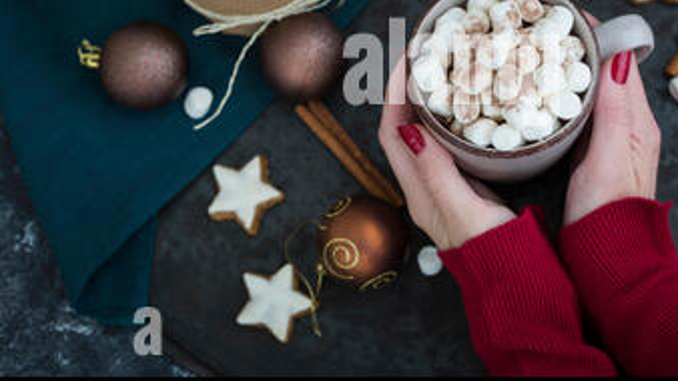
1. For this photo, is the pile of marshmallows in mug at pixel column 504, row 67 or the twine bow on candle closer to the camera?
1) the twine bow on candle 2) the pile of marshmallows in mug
2
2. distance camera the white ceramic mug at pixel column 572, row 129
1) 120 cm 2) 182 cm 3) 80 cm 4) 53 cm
4
